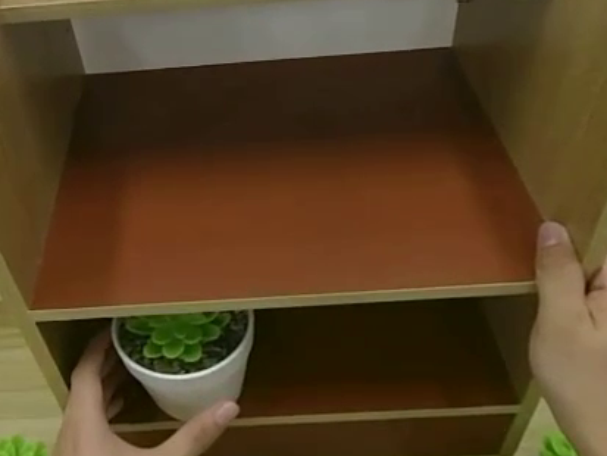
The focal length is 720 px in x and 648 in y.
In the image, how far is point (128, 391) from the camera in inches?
19.97

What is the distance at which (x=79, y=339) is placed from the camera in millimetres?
463

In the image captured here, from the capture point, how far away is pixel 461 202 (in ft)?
1.605

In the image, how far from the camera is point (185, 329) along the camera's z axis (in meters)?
0.444

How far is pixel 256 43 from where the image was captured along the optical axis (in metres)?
0.552

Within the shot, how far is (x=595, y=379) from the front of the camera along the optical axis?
1.291 feet

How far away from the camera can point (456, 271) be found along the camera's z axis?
44.2cm

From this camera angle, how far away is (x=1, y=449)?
513 millimetres
